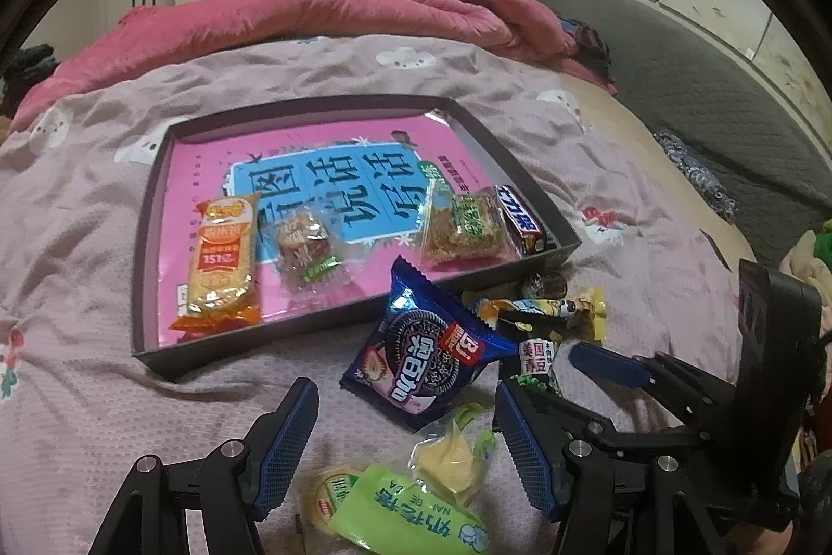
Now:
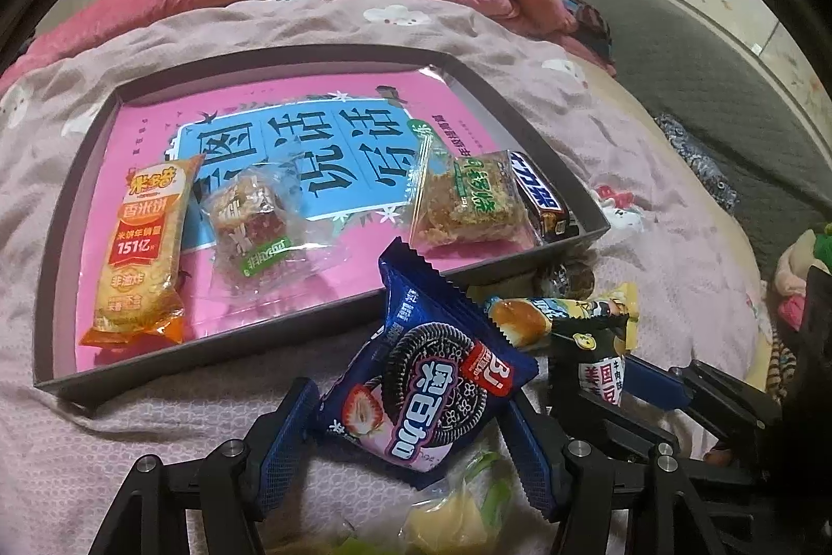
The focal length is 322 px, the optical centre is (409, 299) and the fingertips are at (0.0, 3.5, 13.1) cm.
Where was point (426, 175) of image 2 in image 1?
[432, 209]
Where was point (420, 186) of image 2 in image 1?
[427, 218]
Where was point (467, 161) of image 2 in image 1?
[462, 198]
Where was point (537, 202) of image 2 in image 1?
[520, 226]
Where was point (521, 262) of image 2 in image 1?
[504, 272]
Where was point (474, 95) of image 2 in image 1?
[473, 135]
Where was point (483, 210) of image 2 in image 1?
[474, 234]
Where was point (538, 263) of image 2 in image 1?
[519, 273]
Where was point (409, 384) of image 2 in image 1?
[403, 349]
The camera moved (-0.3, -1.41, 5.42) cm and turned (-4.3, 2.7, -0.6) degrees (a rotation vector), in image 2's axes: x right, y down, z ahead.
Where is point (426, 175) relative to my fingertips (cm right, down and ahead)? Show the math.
Same point in image 1: (432, 209)
Lens distortion: small
Without the rotation = (432, 209) rotated by (4.3, -2.7, 0.6) degrees = (418, 183)
Disparity in x = 418 - 426 = -8 px, too small to triangulate
Depth by eye ~ 15.2 cm
Right of the camera ~ 0.9 cm
Down from the camera ~ -6.2 cm
From the fingertips = (right, down, depth) - fingertips = (0.9, -6.2, 15.2) - (0.0, 3.5, 13.1) = (0.9, -9.7, 2.1) cm
Would the fingertips close on that exact spot? no
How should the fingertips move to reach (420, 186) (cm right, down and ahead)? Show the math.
Same point in image 1: (427, 218)
Lens distortion: small
Without the rotation = (427, 218) rotated by (4.3, -2.7, 0.6) degrees = (413, 192)
Disparity in x = 413 - 420 = -7 px, too small to triangulate
Depth by eye ~ 15.2 cm
Right of the camera ~ 0.5 cm
Down from the camera ~ -5.6 cm
From the fingertips = (right, down, depth) - fingertips = (0.5, -5.6, 15.2) - (0.0, 3.5, 13.1) = (0.5, -9.1, 2.1) cm
Would the fingertips close on that exact spot? no
